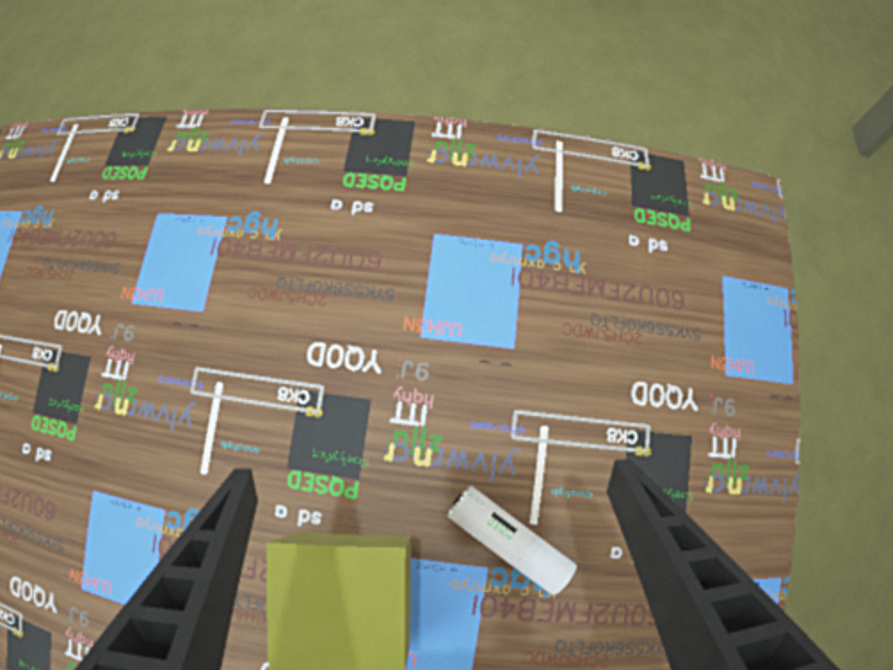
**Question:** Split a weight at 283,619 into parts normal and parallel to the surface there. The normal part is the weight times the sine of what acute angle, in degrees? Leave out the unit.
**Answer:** 90

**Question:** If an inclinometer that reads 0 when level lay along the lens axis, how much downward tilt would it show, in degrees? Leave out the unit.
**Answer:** 74

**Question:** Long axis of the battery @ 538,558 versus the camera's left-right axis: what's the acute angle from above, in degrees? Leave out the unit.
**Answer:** 37

